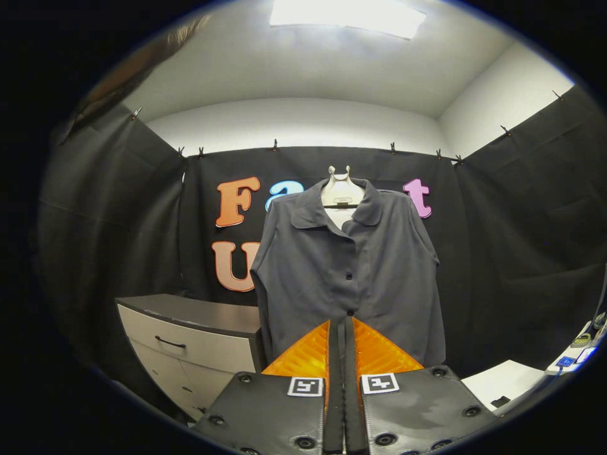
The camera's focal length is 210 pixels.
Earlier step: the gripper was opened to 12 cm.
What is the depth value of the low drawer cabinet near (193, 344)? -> Roughly 17.5 inches.
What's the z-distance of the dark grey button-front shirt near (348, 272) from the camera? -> Maybe 19.2 inches.
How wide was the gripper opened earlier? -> It was opened to 12 cm.
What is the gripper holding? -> Nothing that can be seen
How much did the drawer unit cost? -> I can't tell the drawer unit's price from a photo.
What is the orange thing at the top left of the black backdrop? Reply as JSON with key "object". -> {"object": "letter F"}
